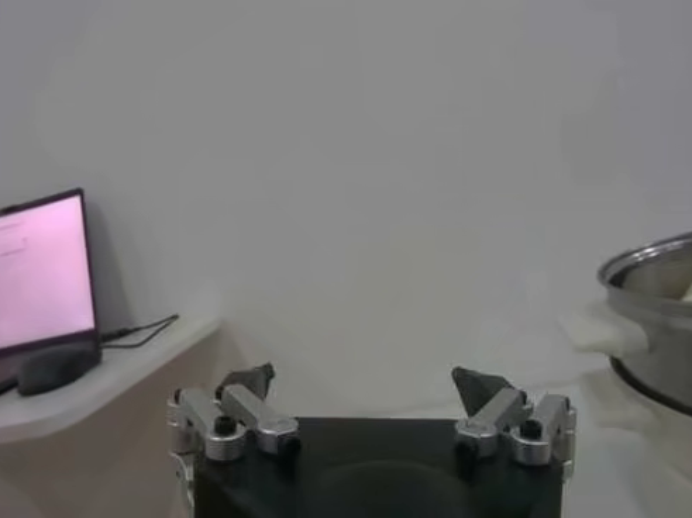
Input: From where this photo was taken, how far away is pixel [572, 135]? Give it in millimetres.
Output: About 622 millimetres.
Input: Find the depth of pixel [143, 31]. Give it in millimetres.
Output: About 707 millimetres.
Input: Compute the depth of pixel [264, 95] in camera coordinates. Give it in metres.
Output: About 0.689 metres.
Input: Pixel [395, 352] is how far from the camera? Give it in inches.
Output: About 27.7 inches.
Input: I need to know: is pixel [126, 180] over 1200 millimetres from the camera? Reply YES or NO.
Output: NO.
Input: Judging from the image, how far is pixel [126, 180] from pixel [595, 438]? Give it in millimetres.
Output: About 755 millimetres.
